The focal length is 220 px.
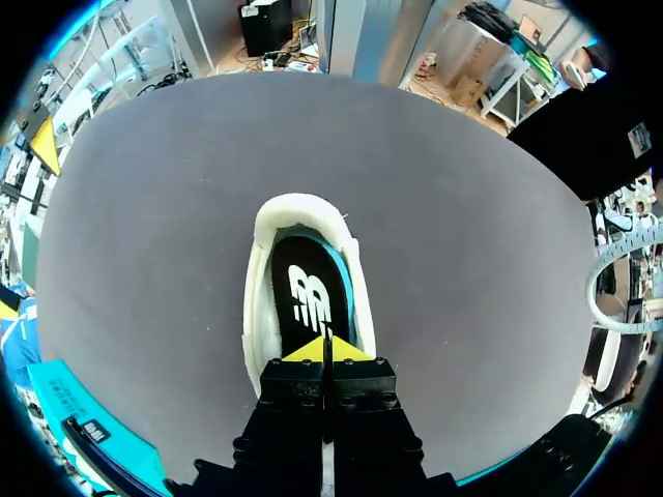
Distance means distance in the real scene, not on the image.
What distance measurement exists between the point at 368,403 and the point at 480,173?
12.78 inches

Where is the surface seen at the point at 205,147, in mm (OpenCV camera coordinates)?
(-163, -140, 230)

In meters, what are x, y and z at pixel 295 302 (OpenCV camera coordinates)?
(-0.021, 0.031, 0.135)

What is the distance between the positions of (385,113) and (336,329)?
0.282m

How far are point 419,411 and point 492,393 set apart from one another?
0.129 m

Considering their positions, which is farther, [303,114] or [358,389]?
[303,114]

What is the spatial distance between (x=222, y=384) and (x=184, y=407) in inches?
3.13

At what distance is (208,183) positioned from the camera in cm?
22.3

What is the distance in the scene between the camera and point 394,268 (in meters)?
0.219

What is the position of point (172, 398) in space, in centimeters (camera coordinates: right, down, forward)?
(-19.8, 18.3, 17.7)

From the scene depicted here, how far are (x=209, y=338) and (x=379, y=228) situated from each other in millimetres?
216

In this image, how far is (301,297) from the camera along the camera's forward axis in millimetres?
133

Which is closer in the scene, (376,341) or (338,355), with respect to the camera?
(338,355)

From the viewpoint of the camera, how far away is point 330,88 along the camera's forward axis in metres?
0.256

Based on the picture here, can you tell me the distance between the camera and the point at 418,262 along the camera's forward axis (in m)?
0.221

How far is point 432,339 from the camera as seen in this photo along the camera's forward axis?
8.22 inches

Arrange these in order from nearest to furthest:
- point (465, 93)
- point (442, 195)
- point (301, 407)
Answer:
1. point (301, 407)
2. point (442, 195)
3. point (465, 93)

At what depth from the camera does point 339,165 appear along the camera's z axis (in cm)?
23.4

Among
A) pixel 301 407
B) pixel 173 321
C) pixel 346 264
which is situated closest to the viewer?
pixel 301 407

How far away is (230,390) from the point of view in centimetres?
18.7

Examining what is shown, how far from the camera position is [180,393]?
17.9 centimetres

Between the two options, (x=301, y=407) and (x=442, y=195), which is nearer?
(x=301, y=407)

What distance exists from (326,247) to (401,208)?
14.7 cm
